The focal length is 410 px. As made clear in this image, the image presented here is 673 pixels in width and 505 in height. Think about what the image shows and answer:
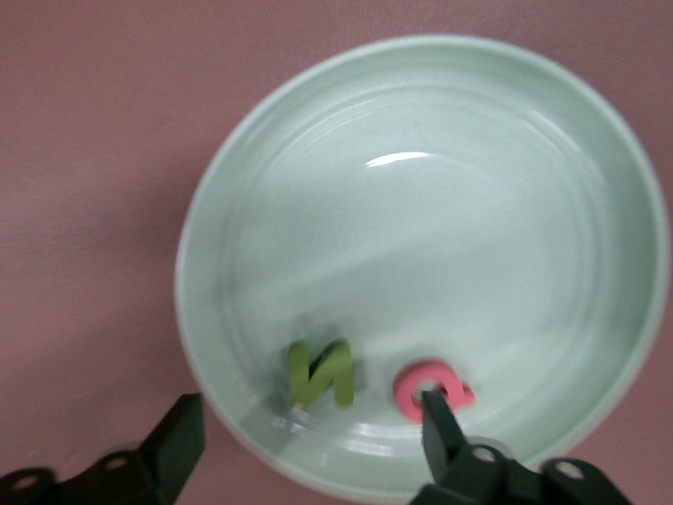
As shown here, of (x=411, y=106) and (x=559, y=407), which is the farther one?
(x=559, y=407)

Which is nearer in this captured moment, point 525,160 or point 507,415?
point 525,160

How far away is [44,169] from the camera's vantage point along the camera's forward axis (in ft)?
0.552

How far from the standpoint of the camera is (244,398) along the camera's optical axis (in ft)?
0.604

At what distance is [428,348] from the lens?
19.3 centimetres

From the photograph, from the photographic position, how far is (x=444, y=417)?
12.8 centimetres

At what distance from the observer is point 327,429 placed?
7.76 inches

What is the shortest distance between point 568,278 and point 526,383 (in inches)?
2.16

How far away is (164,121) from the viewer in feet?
0.543

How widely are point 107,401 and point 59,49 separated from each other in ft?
0.515

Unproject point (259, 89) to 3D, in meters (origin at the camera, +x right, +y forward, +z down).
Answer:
(-0.032, 0.164, -0.066)

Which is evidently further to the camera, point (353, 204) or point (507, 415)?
point (507, 415)

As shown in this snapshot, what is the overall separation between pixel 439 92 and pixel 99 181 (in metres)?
0.145

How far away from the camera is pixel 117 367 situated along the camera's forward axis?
193 mm

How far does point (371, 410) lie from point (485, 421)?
0.184ft

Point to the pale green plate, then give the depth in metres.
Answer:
(442, 210), 0.176 metres

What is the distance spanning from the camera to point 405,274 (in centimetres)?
18.3

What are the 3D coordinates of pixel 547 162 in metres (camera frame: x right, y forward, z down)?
(0.087, 0.169, -0.038)
